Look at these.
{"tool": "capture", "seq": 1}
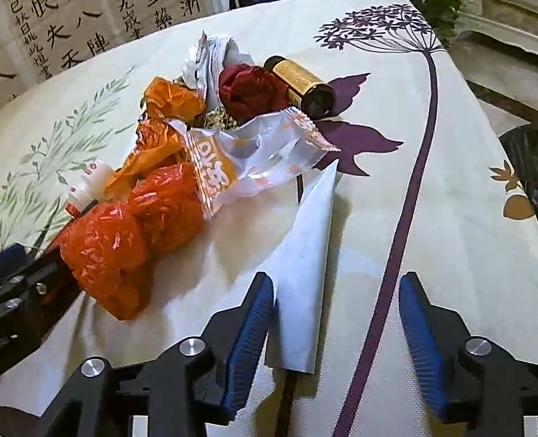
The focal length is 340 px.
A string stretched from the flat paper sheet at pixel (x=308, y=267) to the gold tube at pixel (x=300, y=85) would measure 11.5 cm.
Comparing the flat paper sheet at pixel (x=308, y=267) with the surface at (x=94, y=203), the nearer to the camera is the flat paper sheet at pixel (x=308, y=267).
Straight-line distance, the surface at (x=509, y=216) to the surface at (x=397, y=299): 6.4 cm.
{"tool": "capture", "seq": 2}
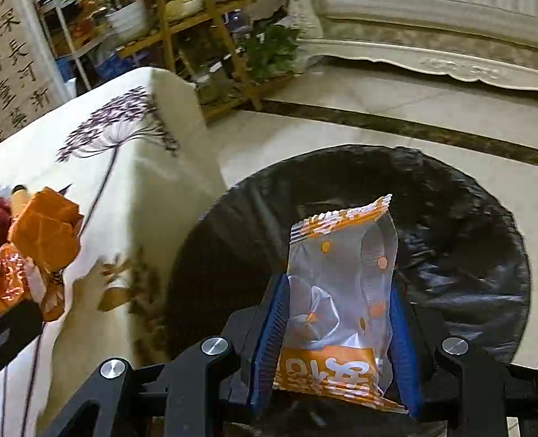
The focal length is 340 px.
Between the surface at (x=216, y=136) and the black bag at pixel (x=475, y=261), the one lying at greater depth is the surface at (x=216, y=136).
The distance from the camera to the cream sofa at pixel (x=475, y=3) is 90.4 cm.
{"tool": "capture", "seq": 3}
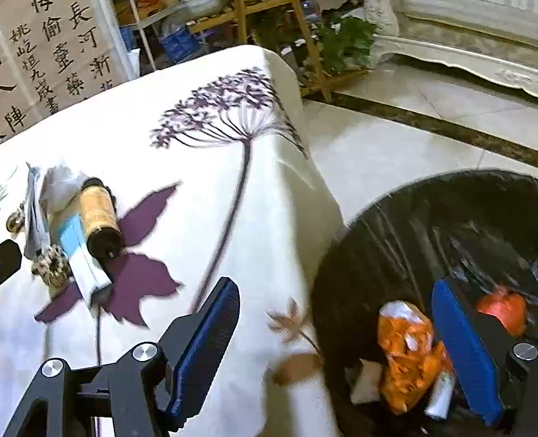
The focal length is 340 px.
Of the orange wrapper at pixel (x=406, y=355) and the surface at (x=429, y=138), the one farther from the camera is the surface at (x=429, y=138).
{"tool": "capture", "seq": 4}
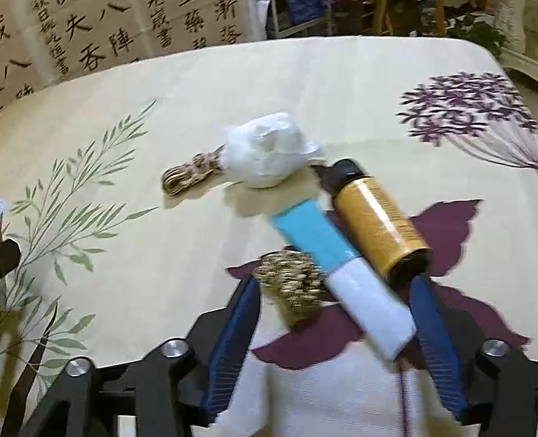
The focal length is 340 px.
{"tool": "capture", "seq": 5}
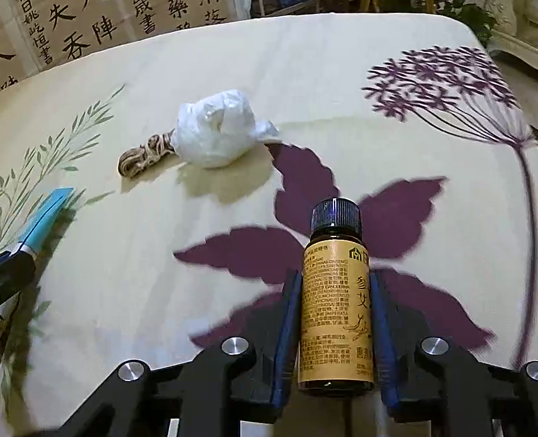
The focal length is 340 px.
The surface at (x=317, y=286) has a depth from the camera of 10.7 cm.
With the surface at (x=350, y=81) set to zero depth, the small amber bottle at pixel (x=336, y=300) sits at -11.4 cm.
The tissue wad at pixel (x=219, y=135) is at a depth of 17.2 cm.
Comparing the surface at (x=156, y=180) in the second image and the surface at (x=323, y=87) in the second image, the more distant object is the surface at (x=323, y=87) in the second image.
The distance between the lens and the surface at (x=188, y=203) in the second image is 31.0 cm.
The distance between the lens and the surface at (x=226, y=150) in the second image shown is 130.8 cm.
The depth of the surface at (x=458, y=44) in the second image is 107.9 cm.
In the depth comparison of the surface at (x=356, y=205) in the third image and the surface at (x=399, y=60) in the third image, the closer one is the surface at (x=356, y=205) in the third image.
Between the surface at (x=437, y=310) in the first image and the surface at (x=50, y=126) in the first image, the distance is 41.8 cm.
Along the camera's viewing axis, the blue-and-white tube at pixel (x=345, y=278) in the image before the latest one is 14.3 cm out.
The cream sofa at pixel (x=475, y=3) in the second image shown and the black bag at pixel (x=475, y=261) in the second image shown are 119.5 cm apart.
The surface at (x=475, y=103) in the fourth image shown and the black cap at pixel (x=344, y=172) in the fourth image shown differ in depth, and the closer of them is the black cap at pixel (x=344, y=172) in the fourth image shown.
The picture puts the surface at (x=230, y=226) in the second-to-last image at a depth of 18.6 cm.
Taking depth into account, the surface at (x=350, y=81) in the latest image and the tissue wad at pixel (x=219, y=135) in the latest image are 10.4 cm apart.
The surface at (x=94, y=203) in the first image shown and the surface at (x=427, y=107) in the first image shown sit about 21.0 cm from each other.
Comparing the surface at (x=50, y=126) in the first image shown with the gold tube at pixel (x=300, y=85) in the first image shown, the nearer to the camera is the gold tube at pixel (x=300, y=85) in the first image shown.
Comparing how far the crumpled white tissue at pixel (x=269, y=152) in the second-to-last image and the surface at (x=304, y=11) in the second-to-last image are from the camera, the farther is the surface at (x=304, y=11) in the second-to-last image.
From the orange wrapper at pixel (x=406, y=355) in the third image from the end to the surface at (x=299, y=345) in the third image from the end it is 13.2 cm.
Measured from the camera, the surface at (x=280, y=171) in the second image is 33.3 cm away.
